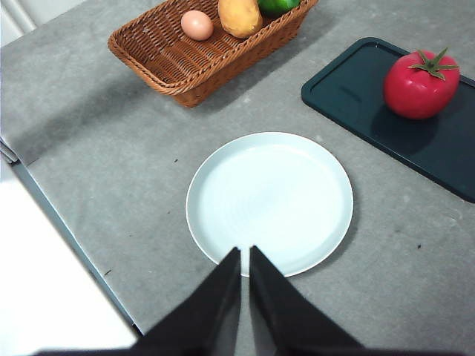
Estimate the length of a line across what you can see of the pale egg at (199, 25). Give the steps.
Actual span: about 5.0 cm
Edges: (181, 25), (212, 25)
Apparent span = 212 - 181 = 31 px
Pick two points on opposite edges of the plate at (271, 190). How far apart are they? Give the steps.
Actual span: about 18.5 cm
Edges: (186, 204), (352, 204)
Apparent span = 352 - 186 = 166 px
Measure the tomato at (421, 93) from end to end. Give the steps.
Actual span: about 7.7 cm
Edges: (418, 50), (424, 118)
Apparent span = sqrt((424 - 418)^2 + (118 - 50)^2) = 68 px
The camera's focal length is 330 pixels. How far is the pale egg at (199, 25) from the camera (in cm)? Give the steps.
Distance = focal length * actual span / apparent span = 330 * 5.0 / 31 = 53.2 cm
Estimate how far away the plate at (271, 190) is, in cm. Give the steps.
Distance = focal length * actual span / apparent span = 330 * 18.5 / 166 = 36.8 cm
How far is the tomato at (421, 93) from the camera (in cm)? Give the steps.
Distance = focal length * actual span / apparent span = 330 * 7.7 / 68 = 37.4 cm
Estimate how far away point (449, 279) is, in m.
0.319
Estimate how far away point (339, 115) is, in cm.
43.7
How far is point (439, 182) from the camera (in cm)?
37.0
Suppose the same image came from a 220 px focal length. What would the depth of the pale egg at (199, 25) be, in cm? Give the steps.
Distance = focal length * actual span / apparent span = 220 * 5.0 / 31 = 35.5 cm
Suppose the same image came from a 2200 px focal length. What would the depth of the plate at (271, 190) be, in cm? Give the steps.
Distance = focal length * actual span / apparent span = 2200 * 18.5 / 166 = 245.2 cm
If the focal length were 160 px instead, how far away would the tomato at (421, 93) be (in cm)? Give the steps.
Distance = focal length * actual span / apparent span = 160 * 7.7 / 68 = 18.1 cm
